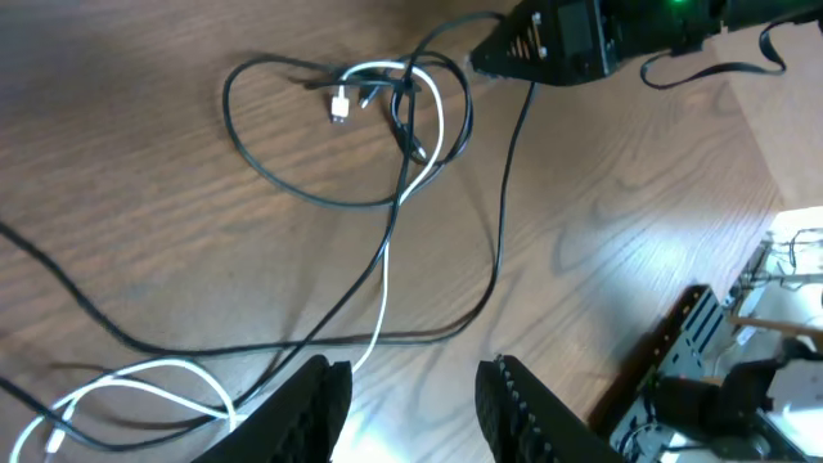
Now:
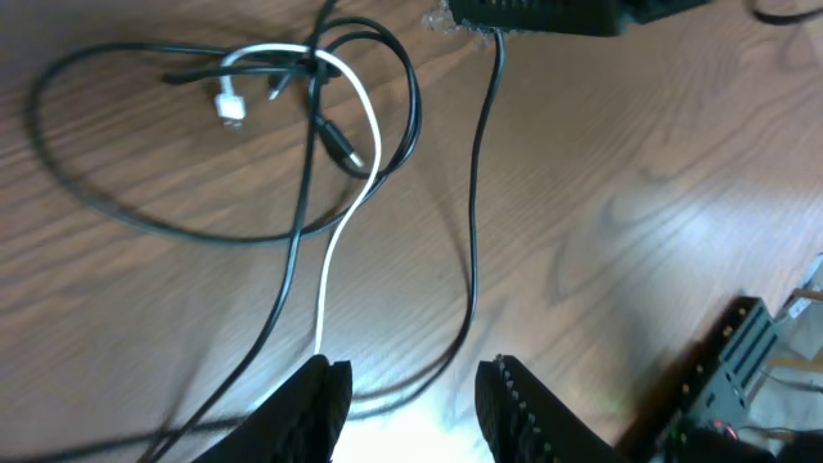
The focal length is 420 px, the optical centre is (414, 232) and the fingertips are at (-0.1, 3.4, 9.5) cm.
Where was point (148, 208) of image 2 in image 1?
[281, 175]
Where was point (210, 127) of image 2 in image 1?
[321, 122]
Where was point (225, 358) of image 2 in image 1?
[328, 292]
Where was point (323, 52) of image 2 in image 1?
[417, 69]
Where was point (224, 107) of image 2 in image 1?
[335, 107]
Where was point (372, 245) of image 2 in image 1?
[428, 218]
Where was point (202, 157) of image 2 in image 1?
[316, 142]
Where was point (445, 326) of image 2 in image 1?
[479, 284]
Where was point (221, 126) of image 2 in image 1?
[330, 121]
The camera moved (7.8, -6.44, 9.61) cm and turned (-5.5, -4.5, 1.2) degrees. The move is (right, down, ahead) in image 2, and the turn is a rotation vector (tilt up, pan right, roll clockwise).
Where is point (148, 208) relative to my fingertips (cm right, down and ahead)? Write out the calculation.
Match in image 1: (281, 175)
Lens distortion: small
With the camera's turn undone = (281, 175) rotated by (5.5, 4.5, -1.2) degrees = (313, 137)
Parallax in x = 313 - 148 = 165 px
Pixels from centre = 313 - 414 = -101 px
Depth = (focal length × move right - pixels from centre × move ahead) / parallax = (420 × 7.8 - (-101) × 9.61) / 165 = (3276 - (-970.61)) / 165 = 4246.61 / 165 = 25.7 cm
Right of the camera ≈ -16.4 cm
Down from the camera ≈ -1.4 cm
Offset = (right, down, depth) - fingertips = (-16.4, -1.4, 25.7) - (-0.1, 3.4, 9.5) = (-16.3, -4.8, 16.2) cm
Between the fingers? no
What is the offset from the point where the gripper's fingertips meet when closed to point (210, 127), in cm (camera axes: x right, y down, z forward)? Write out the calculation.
Match in image 1: (321, 122)
Lens distortion: small
With the camera's turn undone = (321, 122) rotated by (5.5, 4.5, -1.2) degrees = (350, 81)
Parallax in x = 350 - 210 = 140 px
Pixels from centre = 350 - 414 = -64 px
Depth = (focal length × move right - pixels from centre × move ahead) / parallax = (420 × 7.8 - (-64) × 9.61) / 140 = (3276 - (-615.04)) / 140 = 3891.04 / 140 = 27.8 cm
Right of the camera ≈ -13.7 cm
Down from the camera ≈ -7.0 cm
Offset = (right, down, depth) - fingertips = (-13.7, -7.0, 27.8) - (-0.1, 3.4, 9.5) = (-13.6, -10.4, 18.3) cm
Between the fingers? no
